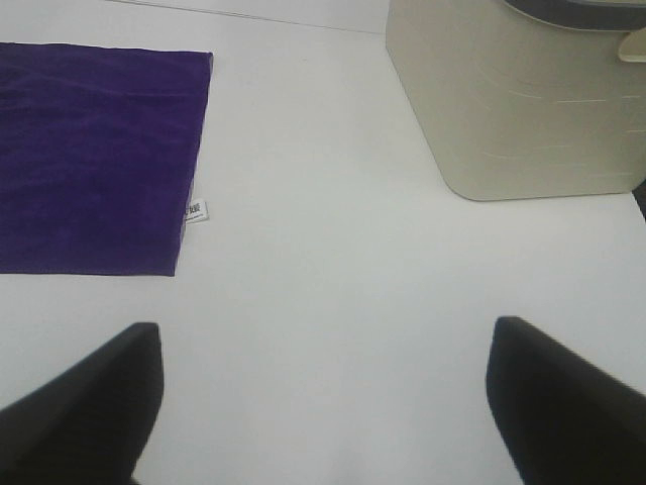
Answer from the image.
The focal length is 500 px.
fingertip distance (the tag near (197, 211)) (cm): 35
